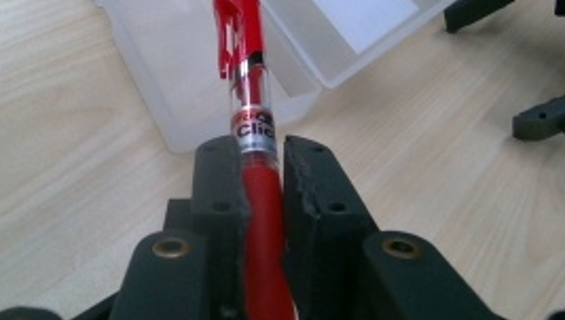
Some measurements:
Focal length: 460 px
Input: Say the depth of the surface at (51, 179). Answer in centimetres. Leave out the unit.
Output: 16.0
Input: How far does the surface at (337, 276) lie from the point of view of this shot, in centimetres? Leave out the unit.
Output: 8.1
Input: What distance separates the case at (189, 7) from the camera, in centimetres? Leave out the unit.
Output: 23.4
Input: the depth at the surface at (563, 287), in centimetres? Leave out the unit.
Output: 21.3
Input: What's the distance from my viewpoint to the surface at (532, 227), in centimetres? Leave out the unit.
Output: 22.6
